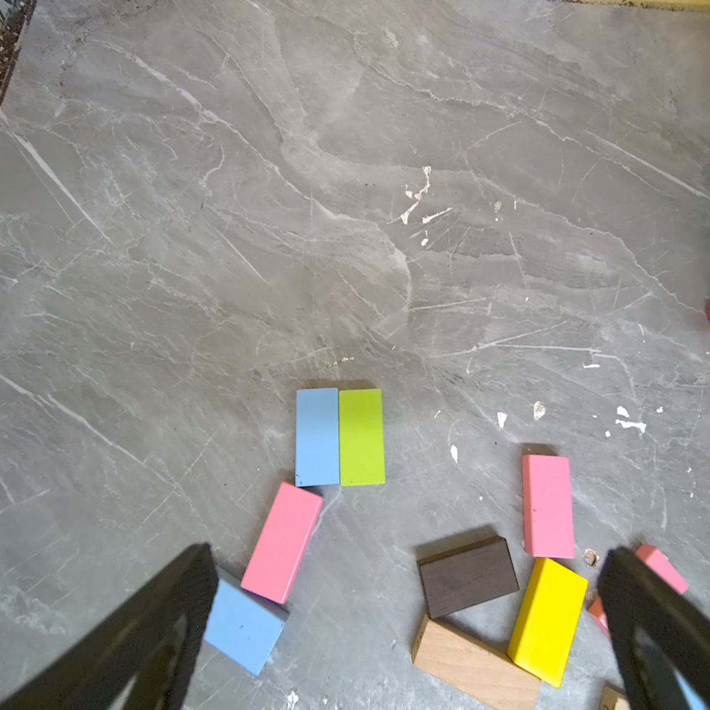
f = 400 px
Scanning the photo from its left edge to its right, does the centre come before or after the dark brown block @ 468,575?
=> before
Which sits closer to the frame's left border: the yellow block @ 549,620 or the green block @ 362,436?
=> the green block
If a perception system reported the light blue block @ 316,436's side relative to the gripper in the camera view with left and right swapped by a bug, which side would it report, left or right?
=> right
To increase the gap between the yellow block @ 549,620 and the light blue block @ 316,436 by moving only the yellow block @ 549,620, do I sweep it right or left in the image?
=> right
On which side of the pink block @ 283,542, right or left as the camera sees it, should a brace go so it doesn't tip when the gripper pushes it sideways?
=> left
